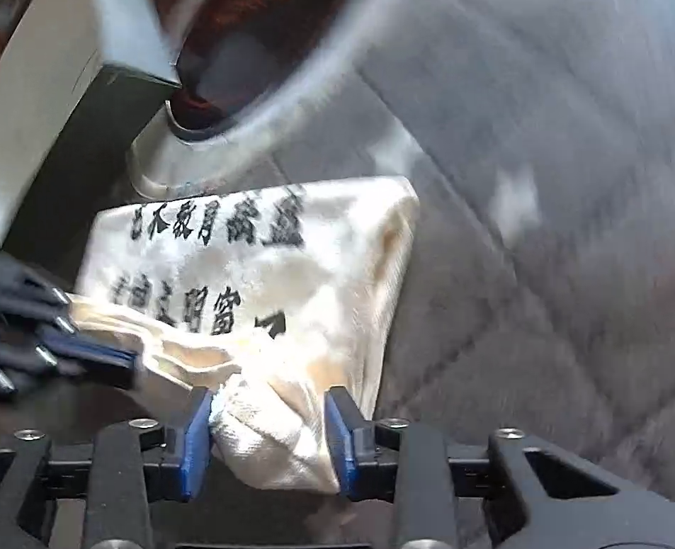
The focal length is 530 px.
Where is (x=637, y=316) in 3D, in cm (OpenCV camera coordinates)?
(7.9, 1.1, 12.2)

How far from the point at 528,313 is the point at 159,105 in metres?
0.332

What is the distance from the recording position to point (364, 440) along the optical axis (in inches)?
4.03

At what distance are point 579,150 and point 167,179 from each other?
0.272 meters

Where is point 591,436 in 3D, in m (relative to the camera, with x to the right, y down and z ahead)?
(0.067, 0.042, 0.122)

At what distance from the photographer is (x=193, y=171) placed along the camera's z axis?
1.042ft

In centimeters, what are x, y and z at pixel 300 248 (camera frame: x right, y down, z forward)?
(-1.4, -1.0, 20.5)

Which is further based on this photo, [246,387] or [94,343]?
[94,343]

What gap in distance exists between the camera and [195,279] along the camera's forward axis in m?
0.255

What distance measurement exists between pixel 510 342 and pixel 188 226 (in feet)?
0.596

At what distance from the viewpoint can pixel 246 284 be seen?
22.4 centimetres

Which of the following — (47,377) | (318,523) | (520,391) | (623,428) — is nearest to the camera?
(623,428)

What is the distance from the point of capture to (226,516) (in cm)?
20.7

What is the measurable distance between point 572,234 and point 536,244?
0.012 metres

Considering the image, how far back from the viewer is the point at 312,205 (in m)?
0.206

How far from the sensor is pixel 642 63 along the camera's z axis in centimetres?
13.5

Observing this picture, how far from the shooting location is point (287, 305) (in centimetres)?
20.4

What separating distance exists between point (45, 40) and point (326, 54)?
0.371 meters

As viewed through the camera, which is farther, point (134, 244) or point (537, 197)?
point (134, 244)

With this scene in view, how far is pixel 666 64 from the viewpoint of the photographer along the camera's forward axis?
129 mm

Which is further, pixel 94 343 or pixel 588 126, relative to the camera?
pixel 94 343

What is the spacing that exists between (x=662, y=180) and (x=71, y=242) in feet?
1.566

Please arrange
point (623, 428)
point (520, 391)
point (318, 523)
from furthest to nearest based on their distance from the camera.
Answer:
1. point (318, 523)
2. point (520, 391)
3. point (623, 428)
